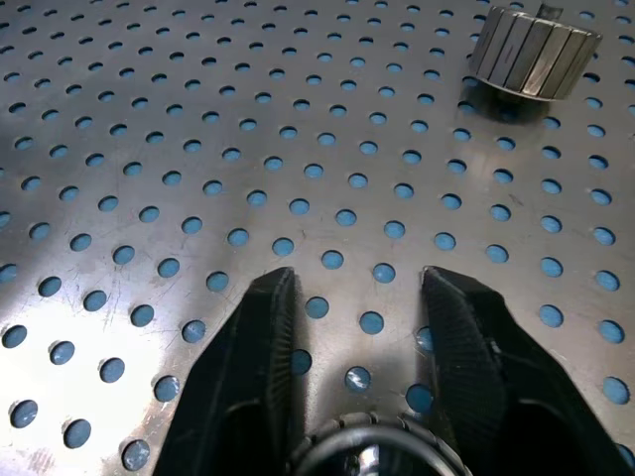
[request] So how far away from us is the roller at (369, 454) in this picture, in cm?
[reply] 8.0 centimetres.
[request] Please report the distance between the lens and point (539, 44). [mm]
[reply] 122 millimetres.
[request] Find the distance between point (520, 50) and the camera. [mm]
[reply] 125 millimetres.
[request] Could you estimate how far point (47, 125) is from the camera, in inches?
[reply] 5.7 inches.
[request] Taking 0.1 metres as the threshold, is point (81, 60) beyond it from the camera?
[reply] Yes.
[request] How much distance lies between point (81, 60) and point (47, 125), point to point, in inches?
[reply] 1.5 inches.
